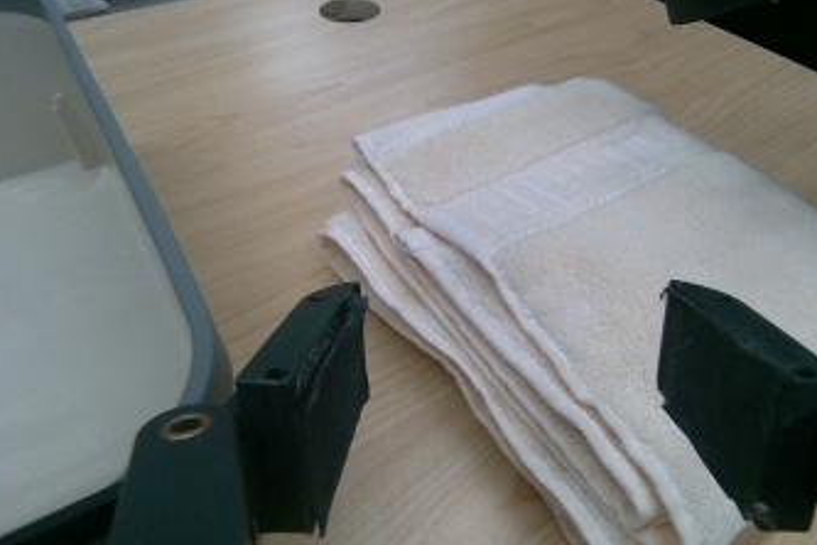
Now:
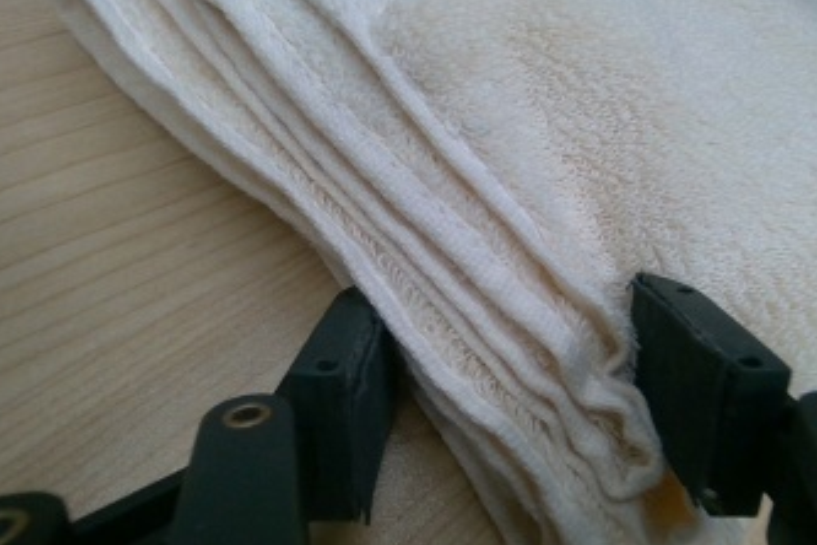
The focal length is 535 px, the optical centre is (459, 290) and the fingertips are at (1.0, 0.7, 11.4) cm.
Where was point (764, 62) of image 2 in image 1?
[732, 268]
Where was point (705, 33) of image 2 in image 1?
[693, 251]
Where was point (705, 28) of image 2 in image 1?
[693, 247]
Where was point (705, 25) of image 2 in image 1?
[694, 245]
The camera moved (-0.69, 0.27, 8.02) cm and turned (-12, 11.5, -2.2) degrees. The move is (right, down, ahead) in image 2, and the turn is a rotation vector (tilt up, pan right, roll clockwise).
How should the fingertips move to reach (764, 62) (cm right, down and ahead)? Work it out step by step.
Match in image 1: (732, 268)
Lens distortion: small
Corrected for the turn = (732, 268) rotated by (12, -11.5, 2.2) degrees = (616, 167)
Shift in x = 616 - 764 = -148 px
Pixels from centre = 616 - 459 = 157 px
Depth = (focal length * move right - pixels from centre * move ahead) / shift = (535 * (-0.69) - 157 * 8.02) / (-148) = (-369.15 - 1259.14) / (-148) = -1628.29 / (-148) = 11.0 cm
Right of the camera = (x - centre x) * depth / focal length = (764 - 459) * 11.0 / 535 = 6.3 cm
Down from the camera = (y - centre y) * depth / focal length = (62 - 290) * 11.0 / 535 = -4.7 cm
Offset = (right, down, depth) - fingertips = (6.3, -4.7, 11.0) - (1.0, 0.7, 11.4) = (5.3, -5.4, -0.4) cm
Is that point where the fingertips would close? no
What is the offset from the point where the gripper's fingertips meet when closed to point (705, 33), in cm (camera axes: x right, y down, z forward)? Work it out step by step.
Match in image 1: (693, 251)
Lens distortion: small
Corrected for the turn = (693, 251) rotated by (12, -11.5, 2.2) degrees = (583, 148)
Shift in x = 583 - 705 = -122 px
Pixels from centre = 583 - 459 = 124 px
Depth = (focal length * move right - pixels from centre * move ahead) / shift = (535 * (-0.69) - 124 * 8.02) / (-122) = (-369.15 - 994.48) / (-122) = -1363.63 / (-122) = 11.2 cm
Right of the camera = (x - centre x) * depth / focal length = (705 - 459) * 11.2 / 535 = 5.1 cm
Down from the camera = (y - centre y) * depth / focal length = (33 - 290) * 11.2 / 535 = -5.4 cm
Offset = (right, down, depth) - fingertips = (5.1, -5.4, 11.2) - (1.0, 0.7, 11.4) = (4.1, -6.1, -0.2) cm
Is that point where the fingertips would close? no
